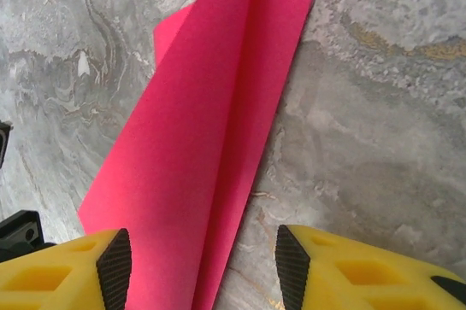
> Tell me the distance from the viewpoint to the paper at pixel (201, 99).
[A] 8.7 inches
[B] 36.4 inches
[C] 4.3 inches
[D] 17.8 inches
C
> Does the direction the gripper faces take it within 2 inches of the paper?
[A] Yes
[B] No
A
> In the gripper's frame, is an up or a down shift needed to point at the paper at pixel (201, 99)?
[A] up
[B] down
A
